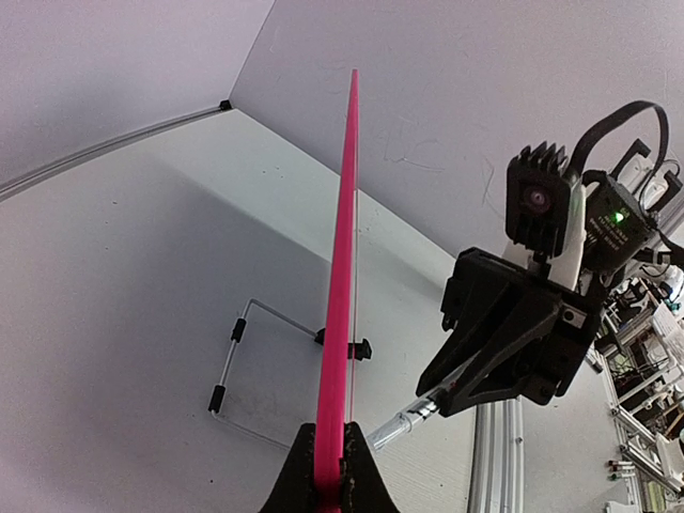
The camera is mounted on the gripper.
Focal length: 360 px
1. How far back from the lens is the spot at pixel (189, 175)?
About 557 mm.
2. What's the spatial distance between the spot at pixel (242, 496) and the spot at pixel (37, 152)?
About 518 mm.
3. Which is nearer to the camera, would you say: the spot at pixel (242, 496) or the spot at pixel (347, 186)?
The spot at pixel (347, 186).
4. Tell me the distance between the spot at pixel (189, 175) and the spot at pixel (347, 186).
About 485 mm.
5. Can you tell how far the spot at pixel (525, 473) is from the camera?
About 433 mm.
